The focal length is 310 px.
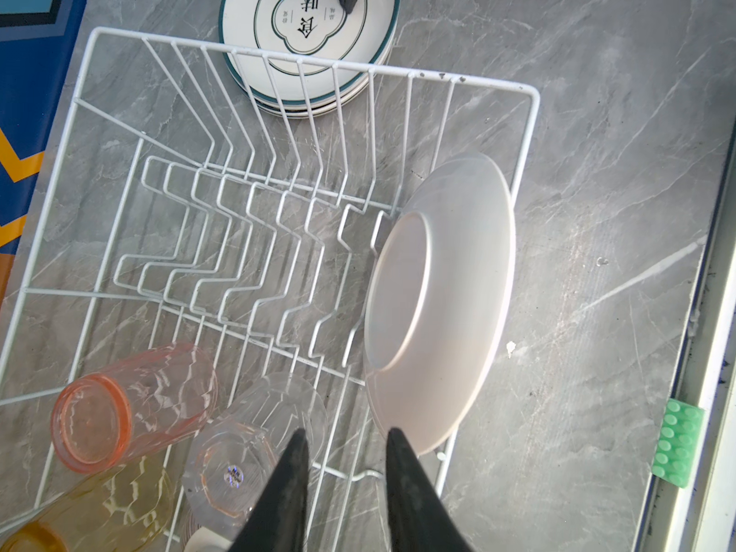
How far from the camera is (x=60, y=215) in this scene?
0.357m

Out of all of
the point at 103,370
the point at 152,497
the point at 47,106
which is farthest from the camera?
the point at 47,106

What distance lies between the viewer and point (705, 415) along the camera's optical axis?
26.4 centimetres

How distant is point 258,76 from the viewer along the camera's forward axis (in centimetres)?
30.9

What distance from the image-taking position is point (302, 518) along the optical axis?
79mm

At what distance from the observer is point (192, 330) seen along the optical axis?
12.66 inches

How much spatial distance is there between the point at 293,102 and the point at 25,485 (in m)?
0.513

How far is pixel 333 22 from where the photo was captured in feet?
0.974

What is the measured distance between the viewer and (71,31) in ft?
1.263

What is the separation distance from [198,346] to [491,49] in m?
0.404

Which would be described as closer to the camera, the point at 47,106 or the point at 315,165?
the point at 315,165

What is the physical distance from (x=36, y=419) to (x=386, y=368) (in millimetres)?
450

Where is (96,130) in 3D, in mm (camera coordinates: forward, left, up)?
(356, 335, 168)

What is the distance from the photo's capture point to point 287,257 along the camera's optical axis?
31.4 cm

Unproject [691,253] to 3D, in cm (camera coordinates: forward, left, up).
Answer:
(27.2, -26.3, 1.7)

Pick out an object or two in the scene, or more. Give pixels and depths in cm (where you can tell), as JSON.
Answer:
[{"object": "pink tumbler", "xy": [132, 406], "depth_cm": 20.9}, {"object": "clear tumbler", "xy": [252, 449]}, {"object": "upright prongs", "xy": [228, 239], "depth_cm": 32.3}, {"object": "yellow tumbler", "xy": [108, 511], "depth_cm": 23.6}]

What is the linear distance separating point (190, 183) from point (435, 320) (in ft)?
1.043

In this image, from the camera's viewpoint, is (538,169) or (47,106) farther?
(47,106)
